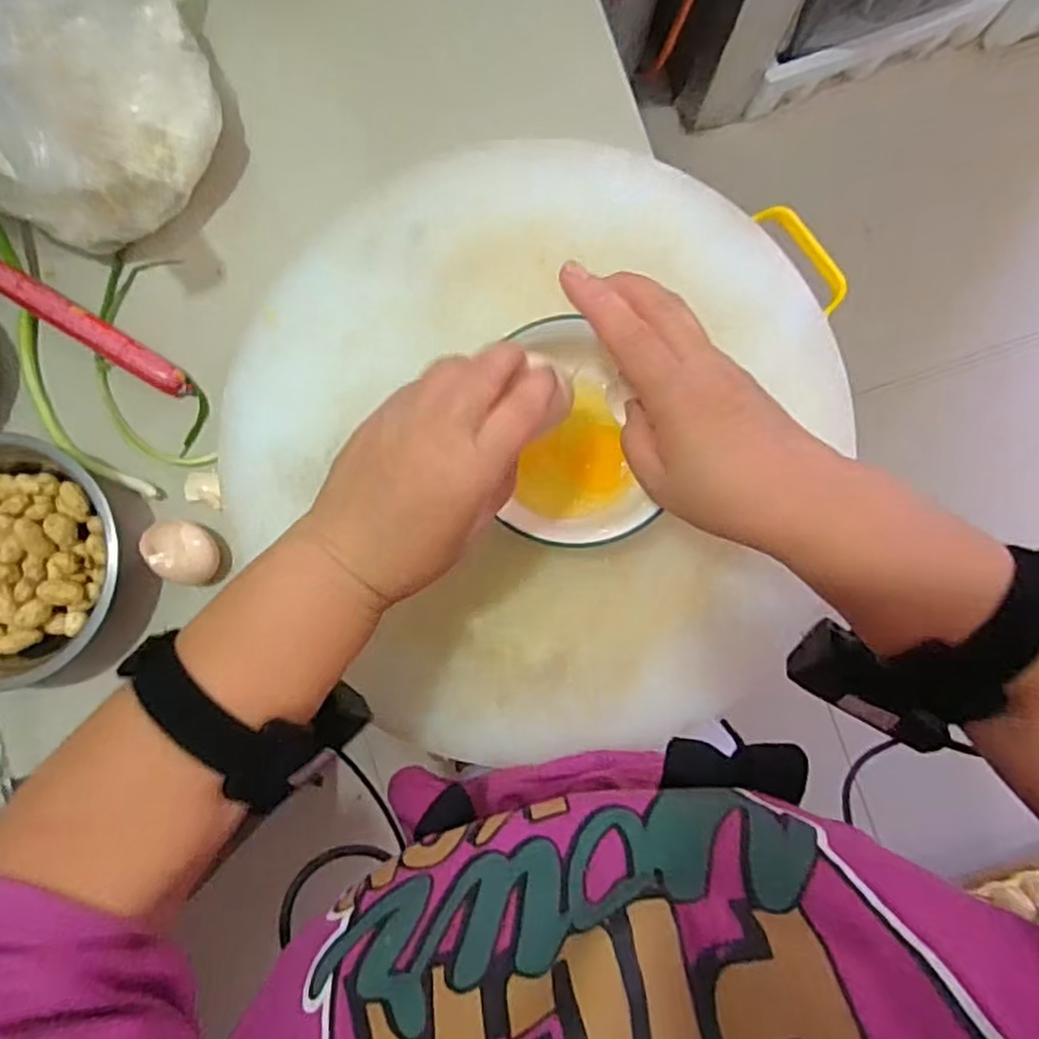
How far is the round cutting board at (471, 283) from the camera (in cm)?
45.1
